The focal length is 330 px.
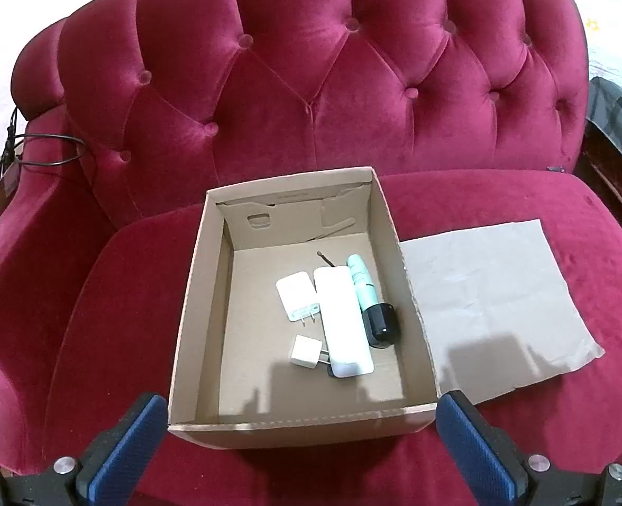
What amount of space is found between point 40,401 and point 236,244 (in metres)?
0.41

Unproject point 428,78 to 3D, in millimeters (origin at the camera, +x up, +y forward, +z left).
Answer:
(321, 501, -210)

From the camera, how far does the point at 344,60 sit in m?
0.48

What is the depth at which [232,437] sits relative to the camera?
0.24m

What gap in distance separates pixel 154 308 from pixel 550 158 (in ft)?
2.77

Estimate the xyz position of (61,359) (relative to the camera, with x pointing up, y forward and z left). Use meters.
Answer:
(-0.160, 0.398, 0.414)

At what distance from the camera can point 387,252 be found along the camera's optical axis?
0.37 m

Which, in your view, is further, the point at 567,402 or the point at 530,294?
the point at 530,294

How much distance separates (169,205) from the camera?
61.8 centimetres

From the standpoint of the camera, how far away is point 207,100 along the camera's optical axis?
512 mm

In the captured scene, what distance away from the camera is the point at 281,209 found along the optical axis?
1.461ft

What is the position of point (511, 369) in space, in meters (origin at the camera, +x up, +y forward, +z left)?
(-0.130, 0.317, -0.242)

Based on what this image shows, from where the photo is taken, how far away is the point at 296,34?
461 millimetres

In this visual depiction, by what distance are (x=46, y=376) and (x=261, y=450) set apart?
1.257ft

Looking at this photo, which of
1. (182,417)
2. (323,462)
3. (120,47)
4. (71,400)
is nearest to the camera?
(182,417)

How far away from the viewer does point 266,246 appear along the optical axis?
0.49 metres

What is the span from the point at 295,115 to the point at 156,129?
257mm

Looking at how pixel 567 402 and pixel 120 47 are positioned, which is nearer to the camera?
pixel 567 402

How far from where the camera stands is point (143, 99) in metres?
0.50

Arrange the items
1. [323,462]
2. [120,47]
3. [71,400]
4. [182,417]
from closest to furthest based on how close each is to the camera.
[182,417]
[323,462]
[71,400]
[120,47]

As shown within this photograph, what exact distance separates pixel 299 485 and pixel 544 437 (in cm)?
28.4

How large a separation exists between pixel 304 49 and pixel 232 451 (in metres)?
0.59
